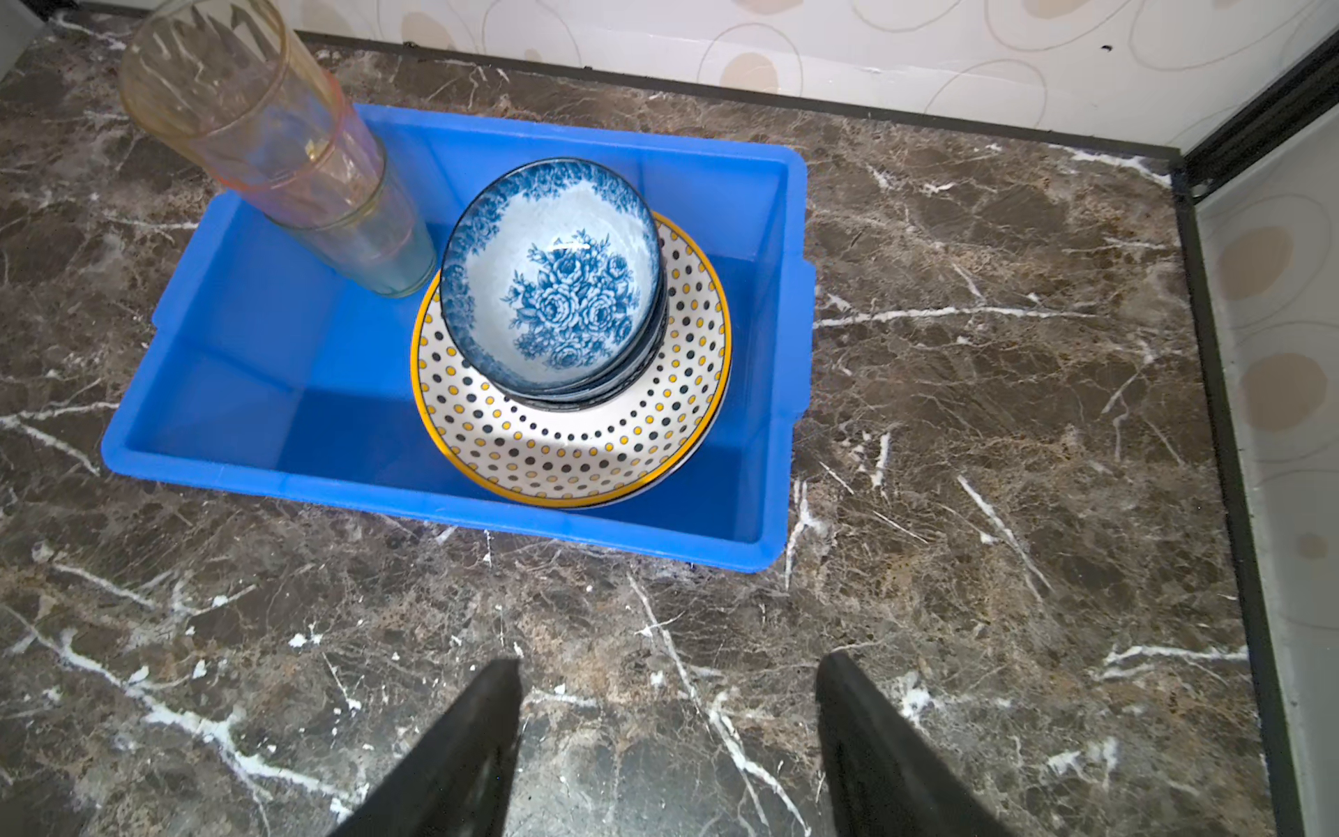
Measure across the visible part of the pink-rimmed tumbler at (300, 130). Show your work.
Physical size: about 7.8 cm
Edge pixels: (248, 202), (336, 82)
Size in the image = sqrt((336 - 248)^2 + (202 - 82)^2) = 149 px
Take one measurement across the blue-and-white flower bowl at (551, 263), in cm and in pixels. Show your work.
Physical size: about 12.0 cm
Edge pixels: (500, 388), (603, 166)
Size in the image = sqrt((603 - 500)^2 + (388 - 166)^2) = 245 px
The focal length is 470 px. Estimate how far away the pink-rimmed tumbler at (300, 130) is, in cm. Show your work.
Distance from the camera = focal length * physical size / size in the image = 470 * 7.8 / 149 = 24.6 cm
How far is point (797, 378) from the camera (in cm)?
25.1
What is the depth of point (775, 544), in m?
0.226
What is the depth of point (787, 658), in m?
0.300
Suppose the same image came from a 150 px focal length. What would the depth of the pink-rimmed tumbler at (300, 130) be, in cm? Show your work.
Distance from the camera = focal length * physical size / size in the image = 150 * 7.8 / 149 = 7.9 cm
